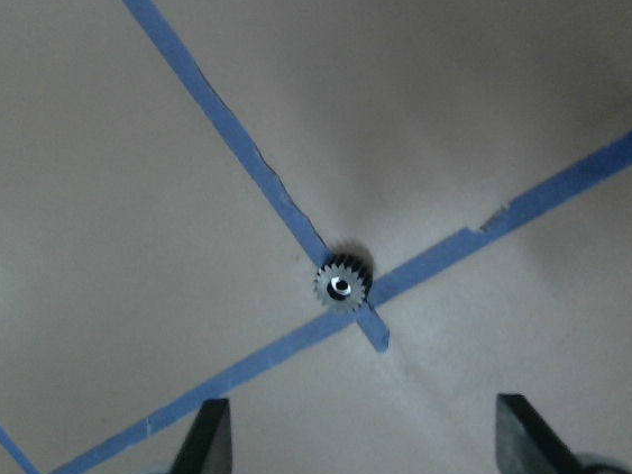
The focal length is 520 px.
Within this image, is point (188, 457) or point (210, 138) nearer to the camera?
point (188, 457)

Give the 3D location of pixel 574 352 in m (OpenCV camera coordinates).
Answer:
(0.097, 0.043, 0.196)

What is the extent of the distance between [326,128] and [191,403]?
15.5cm

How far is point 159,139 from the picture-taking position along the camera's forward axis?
21.7cm

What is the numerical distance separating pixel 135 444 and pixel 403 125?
221mm

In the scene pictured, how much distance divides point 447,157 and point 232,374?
0.141 m

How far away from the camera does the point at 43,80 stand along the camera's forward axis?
0.223 meters

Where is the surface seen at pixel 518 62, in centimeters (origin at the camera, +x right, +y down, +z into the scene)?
(6.6, -5.7, 16.9)

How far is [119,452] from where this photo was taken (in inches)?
11.40

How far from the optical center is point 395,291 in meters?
0.209

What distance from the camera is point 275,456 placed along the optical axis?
25.8 centimetres

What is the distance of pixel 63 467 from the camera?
308mm

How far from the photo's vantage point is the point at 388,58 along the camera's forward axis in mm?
180

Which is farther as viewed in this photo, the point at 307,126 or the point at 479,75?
the point at 307,126

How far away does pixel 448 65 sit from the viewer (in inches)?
6.90

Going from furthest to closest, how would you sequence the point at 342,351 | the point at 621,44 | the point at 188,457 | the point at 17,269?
the point at 17,269 > the point at 342,351 > the point at 621,44 > the point at 188,457

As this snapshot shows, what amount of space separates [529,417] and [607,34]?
11.7cm

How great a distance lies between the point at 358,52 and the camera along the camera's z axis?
0.182 meters

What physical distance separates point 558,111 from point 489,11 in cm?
4.0

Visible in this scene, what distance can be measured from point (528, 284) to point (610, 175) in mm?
47

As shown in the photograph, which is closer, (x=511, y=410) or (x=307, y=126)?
(x=511, y=410)

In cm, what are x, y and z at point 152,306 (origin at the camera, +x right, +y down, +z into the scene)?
(-7.7, 3.3, 24.8)

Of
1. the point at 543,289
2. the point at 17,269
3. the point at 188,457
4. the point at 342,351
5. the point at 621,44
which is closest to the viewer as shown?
the point at 188,457
